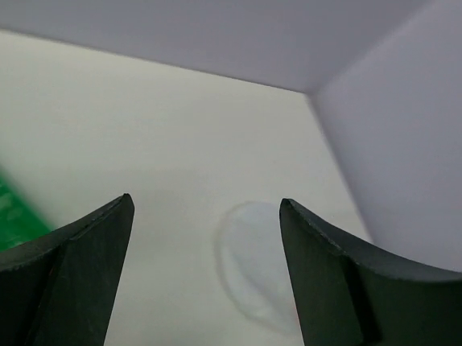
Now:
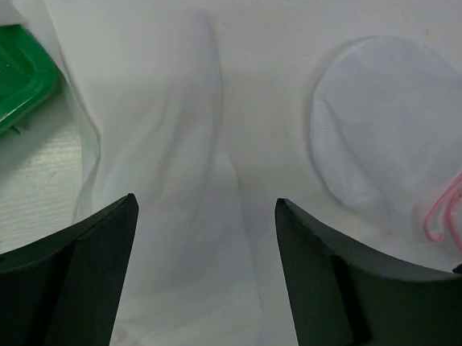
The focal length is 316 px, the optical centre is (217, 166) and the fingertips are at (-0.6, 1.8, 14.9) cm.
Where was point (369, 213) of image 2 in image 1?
[268, 321]
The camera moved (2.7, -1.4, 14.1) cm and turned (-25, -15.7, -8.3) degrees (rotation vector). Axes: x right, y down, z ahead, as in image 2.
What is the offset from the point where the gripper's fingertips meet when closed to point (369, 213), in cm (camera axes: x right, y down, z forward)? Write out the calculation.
Same point in image 1: (268, 321)
Lens distortion: small
With the camera's turn undone = (268, 321) rotated by (25, 15.7, 8.3) degrees = (340, 189)
Disparity in x = 340 - 369 = -29 px
Pixels from centre = 340 - 217 = 123 px
Depth = (focal length · move right - pixels from centre · move ahead) / disparity = (316 · 2.7 - 123 · 14.1) / (-29) = (853.2 - 1734.3) / (-29) = -881.1 / (-29) = 30.4 cm
Right of the camera ≈ 14.8 cm
Down from the camera ≈ 4.6 cm
From the fingertips = (right, down, depth) - fingertips = (14.8, 4.6, 30.4) - (-0.6, 1.8, 14.9) = (15.4, 2.8, 15.5) cm
Would closing now pinch that exact spot? no
